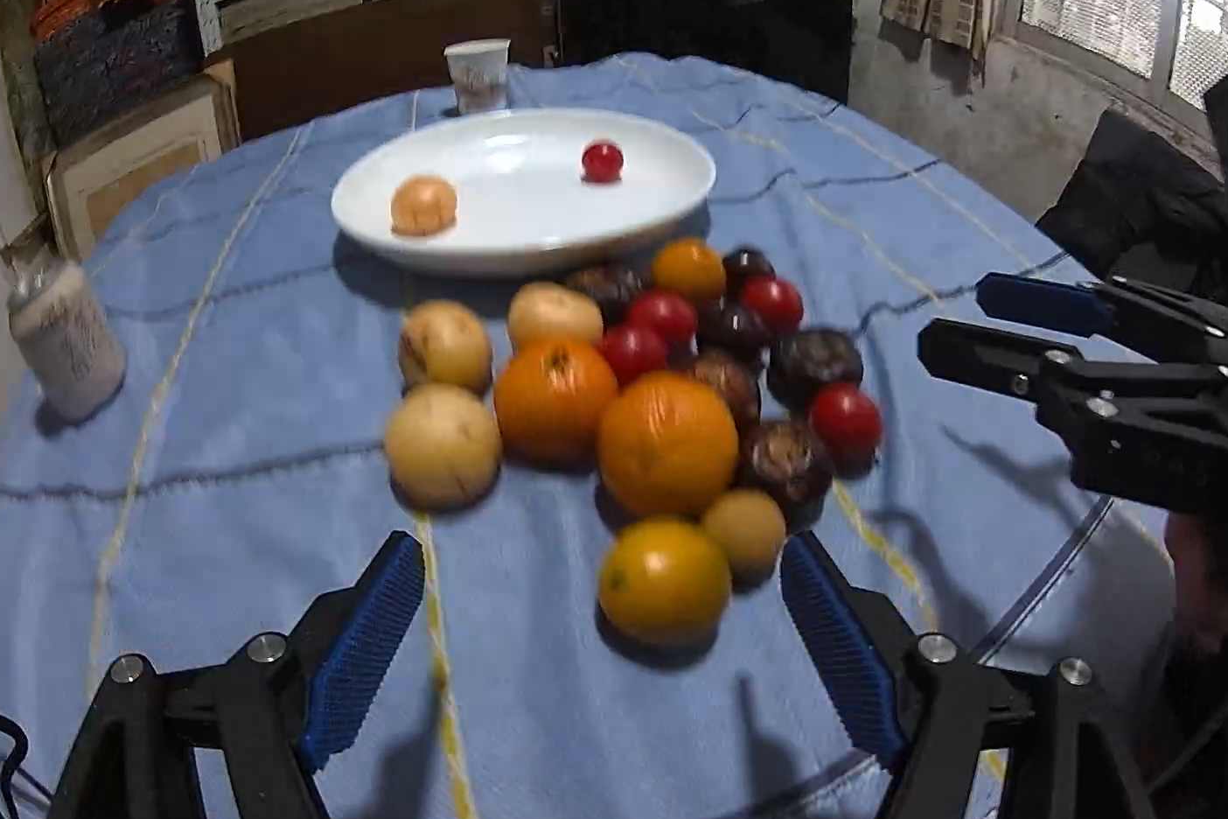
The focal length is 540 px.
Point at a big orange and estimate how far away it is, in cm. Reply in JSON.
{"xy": [669, 444], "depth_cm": 16.1}
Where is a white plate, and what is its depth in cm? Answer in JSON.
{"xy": [528, 216], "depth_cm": 33.0}
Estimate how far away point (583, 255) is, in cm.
26.1
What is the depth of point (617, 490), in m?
0.172
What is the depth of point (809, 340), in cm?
22.3
